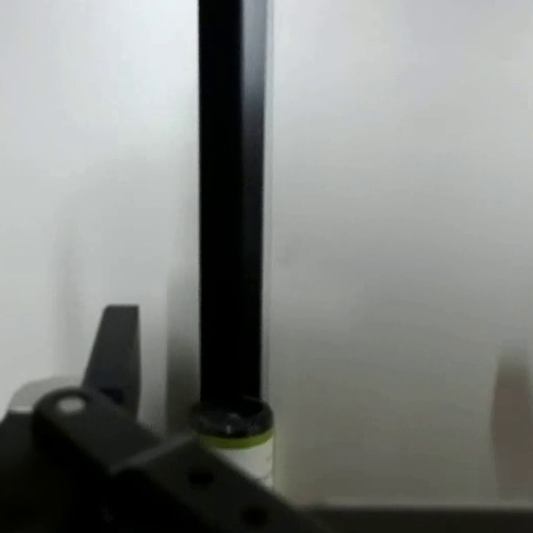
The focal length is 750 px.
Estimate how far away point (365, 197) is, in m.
0.207
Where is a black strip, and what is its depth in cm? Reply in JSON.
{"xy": [238, 322], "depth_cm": 21.7}
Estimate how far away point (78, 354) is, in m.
0.226
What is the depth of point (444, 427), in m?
0.216
